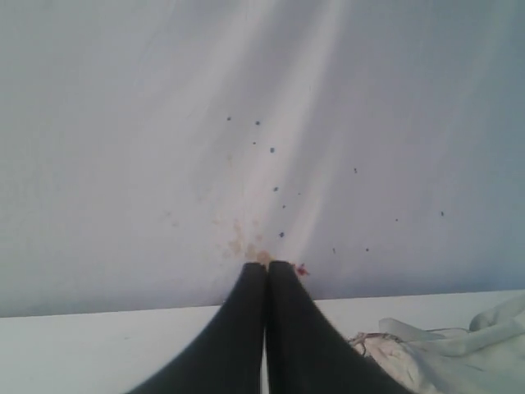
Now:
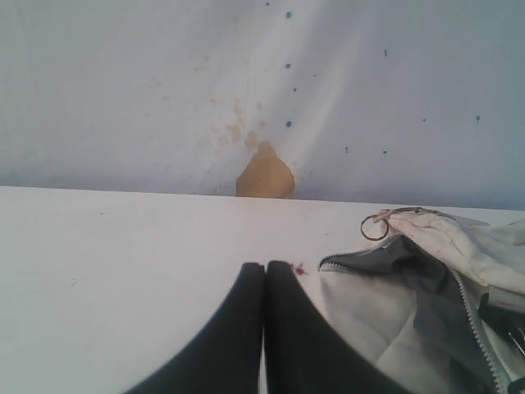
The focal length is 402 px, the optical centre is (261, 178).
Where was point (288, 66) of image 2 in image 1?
[276, 188]
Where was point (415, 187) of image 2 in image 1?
[400, 277]
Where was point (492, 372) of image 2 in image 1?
out of view
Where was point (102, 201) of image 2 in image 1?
[126, 322]
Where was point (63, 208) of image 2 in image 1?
[93, 334]
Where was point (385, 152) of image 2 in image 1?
[367, 249]
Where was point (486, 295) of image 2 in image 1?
out of view
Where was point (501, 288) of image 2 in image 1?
out of view
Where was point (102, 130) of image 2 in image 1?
[122, 256]
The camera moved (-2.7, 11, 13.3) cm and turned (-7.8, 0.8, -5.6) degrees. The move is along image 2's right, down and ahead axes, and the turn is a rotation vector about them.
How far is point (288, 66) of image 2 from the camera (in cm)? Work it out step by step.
In image 1: (276, 188)
Lens distortion: small
With the camera's turn undone = (276, 188) rotated by (7.8, -0.8, 5.6) degrees = (272, 134)
Shift in y = 134 - 66 = 68 px
Pixels from centre = 134 - 178 = -44 px
Depth = (focal length · move down - pixels from centre · move ahead) / shift = (402 · 11 - (-44) · 13.3) / 68 = (4422 - (-585.2)) / 68 = 5007.2 / 68 = 73.6 cm
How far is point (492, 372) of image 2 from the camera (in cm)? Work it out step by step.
In image 1: out of view, so can't triangulate
Depth by eye ≈ 27.9 cm
